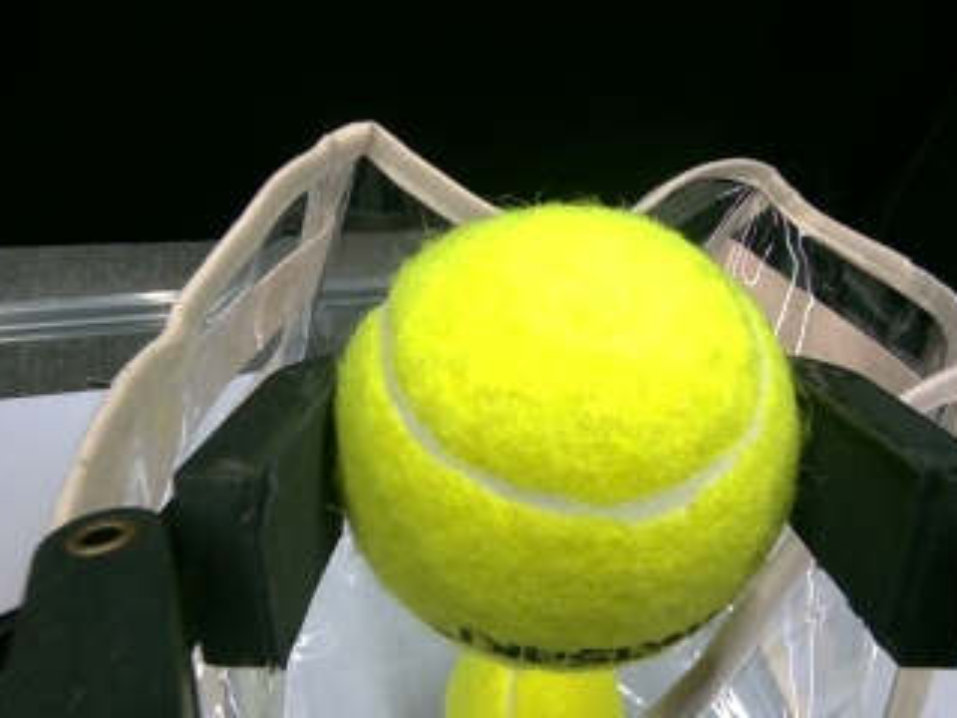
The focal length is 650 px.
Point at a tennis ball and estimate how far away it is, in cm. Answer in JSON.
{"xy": [563, 402], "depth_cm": 5.6}
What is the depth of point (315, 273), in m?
0.208
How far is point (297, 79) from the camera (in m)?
1.023
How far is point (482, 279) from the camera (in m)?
0.063
